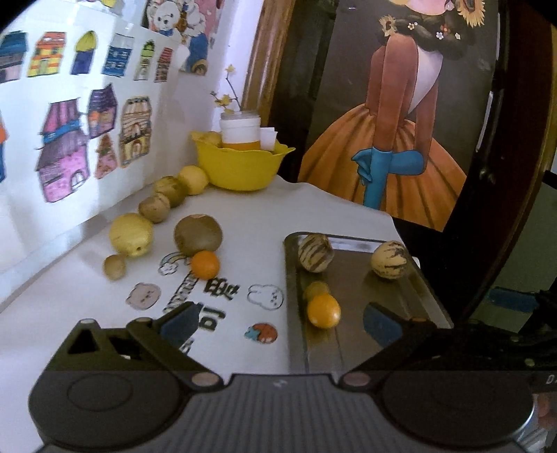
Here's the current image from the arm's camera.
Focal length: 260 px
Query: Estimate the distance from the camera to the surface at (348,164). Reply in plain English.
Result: Seen from the camera, the surface at (348,164) lies at a depth of 81.5 centimeters.
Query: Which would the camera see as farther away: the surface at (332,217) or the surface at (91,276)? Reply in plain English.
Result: Of the surface at (332,217) and the surface at (91,276), the more remote from the camera is the surface at (332,217).
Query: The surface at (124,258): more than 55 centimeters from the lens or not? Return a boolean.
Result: false
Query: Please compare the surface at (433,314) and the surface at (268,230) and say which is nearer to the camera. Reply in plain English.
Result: For the surface at (433,314) versus the surface at (268,230), closer to the camera is the surface at (433,314).
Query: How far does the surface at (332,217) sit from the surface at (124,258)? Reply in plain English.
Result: Measured in 3D, the distance from the surface at (124,258) to the surface at (332,217) is 38.5 centimeters.
